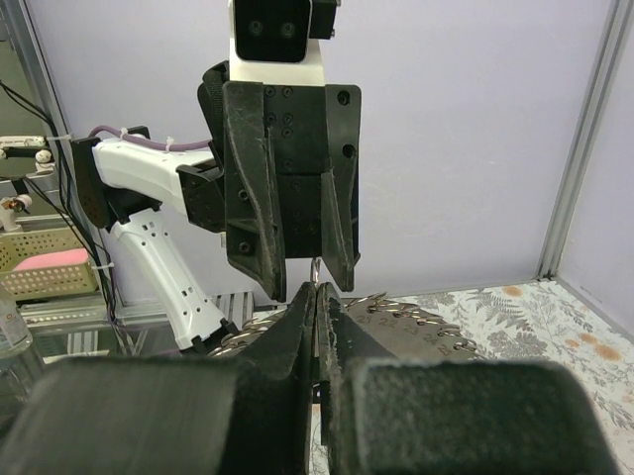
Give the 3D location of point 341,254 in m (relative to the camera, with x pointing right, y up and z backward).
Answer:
(0.009, -0.006, -0.167)

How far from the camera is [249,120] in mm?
206

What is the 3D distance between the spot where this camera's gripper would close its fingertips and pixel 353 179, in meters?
0.075

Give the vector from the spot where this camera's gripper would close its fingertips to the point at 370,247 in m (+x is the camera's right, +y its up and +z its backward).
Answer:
(0.114, 0.005, -0.727)

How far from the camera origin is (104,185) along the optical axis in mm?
480

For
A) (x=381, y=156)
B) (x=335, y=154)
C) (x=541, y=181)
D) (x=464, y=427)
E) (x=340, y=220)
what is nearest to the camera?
(x=464, y=427)

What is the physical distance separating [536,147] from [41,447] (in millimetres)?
947

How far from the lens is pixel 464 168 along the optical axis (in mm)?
818

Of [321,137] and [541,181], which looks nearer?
[321,137]

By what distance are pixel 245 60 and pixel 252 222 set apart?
0.099 meters

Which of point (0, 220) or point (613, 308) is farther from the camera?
point (0, 220)

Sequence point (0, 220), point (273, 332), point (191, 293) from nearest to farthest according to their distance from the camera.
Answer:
point (273, 332), point (191, 293), point (0, 220)

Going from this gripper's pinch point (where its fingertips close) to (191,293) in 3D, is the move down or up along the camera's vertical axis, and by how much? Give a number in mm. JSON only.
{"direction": "down", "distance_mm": 52}

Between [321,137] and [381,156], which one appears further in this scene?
[381,156]

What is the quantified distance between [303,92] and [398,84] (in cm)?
56.4

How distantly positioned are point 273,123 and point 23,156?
187.8cm

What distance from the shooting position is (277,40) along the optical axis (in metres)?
0.220

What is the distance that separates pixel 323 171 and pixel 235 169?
5.0 cm

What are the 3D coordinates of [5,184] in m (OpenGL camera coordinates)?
(-0.548, 0.100, -0.666)

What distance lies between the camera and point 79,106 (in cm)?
65.9

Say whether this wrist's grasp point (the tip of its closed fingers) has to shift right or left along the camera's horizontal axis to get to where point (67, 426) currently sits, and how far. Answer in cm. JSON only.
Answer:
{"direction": "left", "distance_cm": 2.0}

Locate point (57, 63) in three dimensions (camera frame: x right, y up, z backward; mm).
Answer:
(-429, 292, -626)

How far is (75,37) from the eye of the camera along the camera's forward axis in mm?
612

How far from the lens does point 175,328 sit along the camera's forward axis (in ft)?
1.725

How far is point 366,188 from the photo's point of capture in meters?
0.809

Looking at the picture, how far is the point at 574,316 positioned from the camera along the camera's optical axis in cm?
79.1

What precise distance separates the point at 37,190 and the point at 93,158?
333 millimetres
